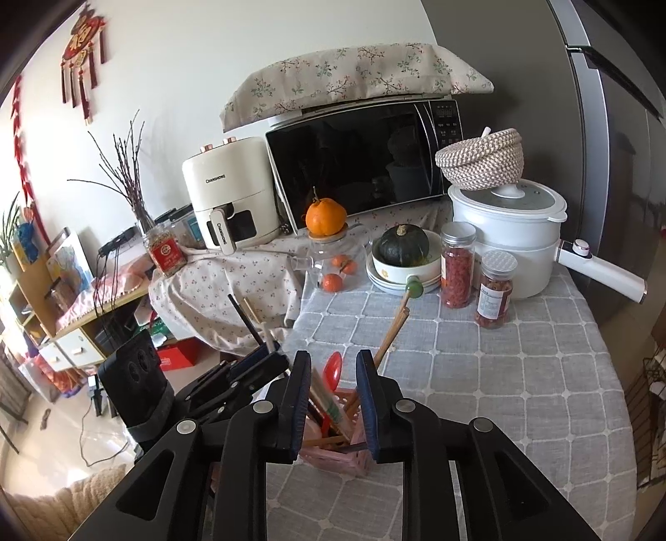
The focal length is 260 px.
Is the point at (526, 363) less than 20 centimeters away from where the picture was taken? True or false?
False.
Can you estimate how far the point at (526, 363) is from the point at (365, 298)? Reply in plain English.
I get 32.5 centimeters.
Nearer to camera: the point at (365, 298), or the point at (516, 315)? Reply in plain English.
The point at (516, 315) is in front.
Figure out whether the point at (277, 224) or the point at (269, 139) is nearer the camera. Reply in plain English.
It's the point at (269, 139).
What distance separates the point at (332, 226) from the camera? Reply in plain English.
Roughly 46.9 centimeters.
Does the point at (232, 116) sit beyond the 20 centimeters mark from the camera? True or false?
True.
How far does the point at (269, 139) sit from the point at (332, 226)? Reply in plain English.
About 23.3 centimeters apart.
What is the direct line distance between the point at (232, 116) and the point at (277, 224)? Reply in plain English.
~32.9 centimeters
